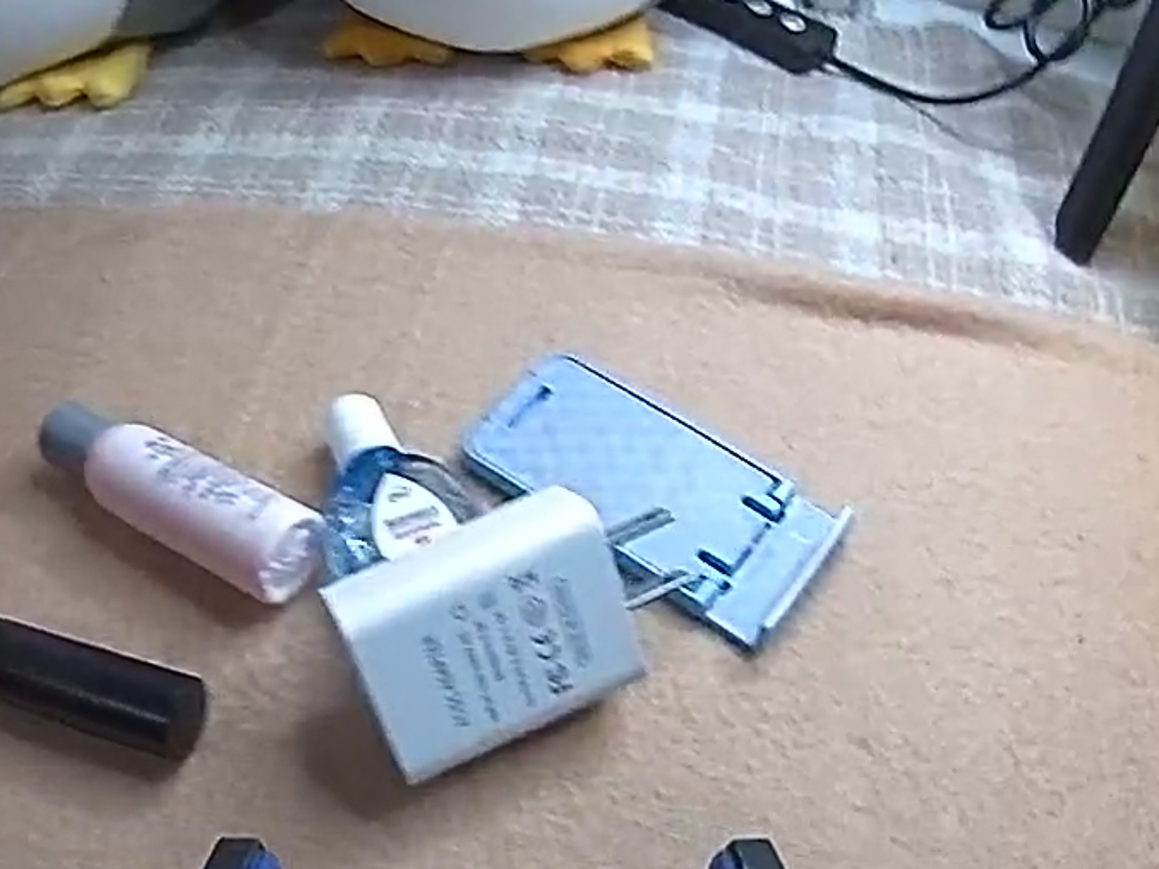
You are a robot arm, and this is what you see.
Direction check: does moving the white charger to the black cylinder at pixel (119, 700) mean going left or right in the image?
[a] right [b] left
Answer:
[b]
Is the white charger too wide for a 4 inches grip?
[a] No [b] Yes
Answer:
[a]
